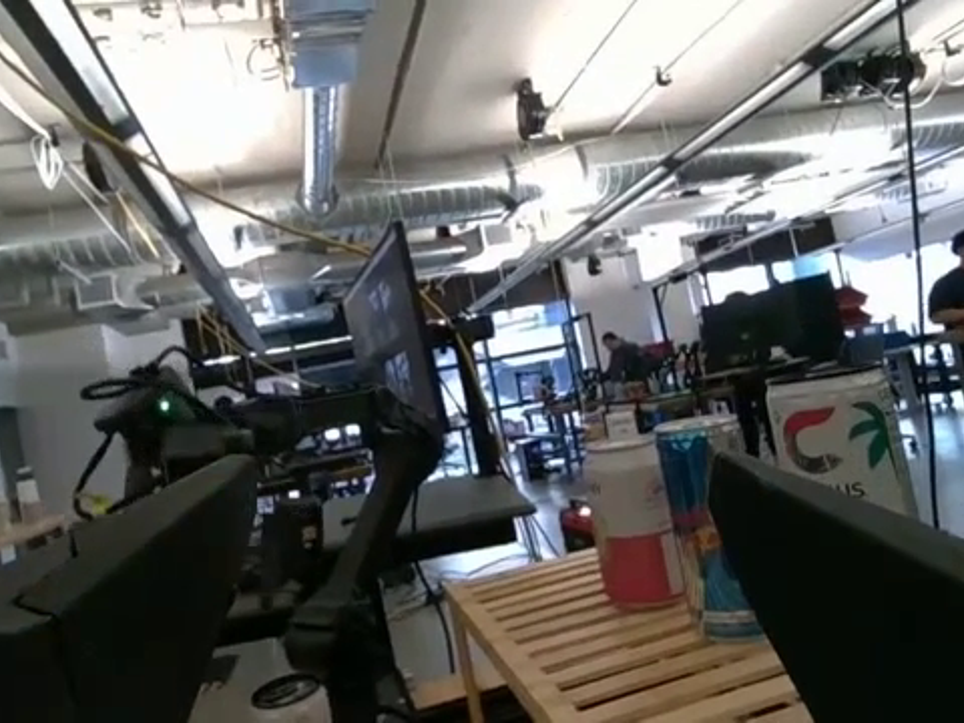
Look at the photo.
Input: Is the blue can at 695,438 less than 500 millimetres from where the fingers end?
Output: Yes.
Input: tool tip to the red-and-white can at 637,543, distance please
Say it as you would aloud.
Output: Four hundred six millimetres.
